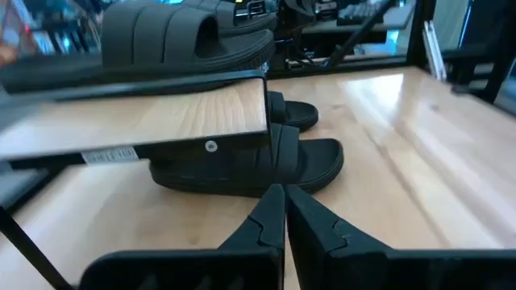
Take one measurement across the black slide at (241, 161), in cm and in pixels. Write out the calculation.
Real size ≈ 26.0 cm
Endpoints: (150, 170), (343, 153)
Size in the image = √((343 − 150)² + (170 − 153)²) = 194 px
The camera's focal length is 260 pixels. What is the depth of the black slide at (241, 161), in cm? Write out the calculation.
Depth = focal length × real size ÷ size in the image = 260 × 26.0 ÷ 194 = 34.8 cm
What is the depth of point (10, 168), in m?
0.16
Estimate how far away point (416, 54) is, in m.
0.68
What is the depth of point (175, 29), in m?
0.22
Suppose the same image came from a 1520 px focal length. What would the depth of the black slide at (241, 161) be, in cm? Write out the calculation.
Depth = focal length × real size ÷ size in the image = 1520 × 26.0 ÷ 194 = 203.7 cm
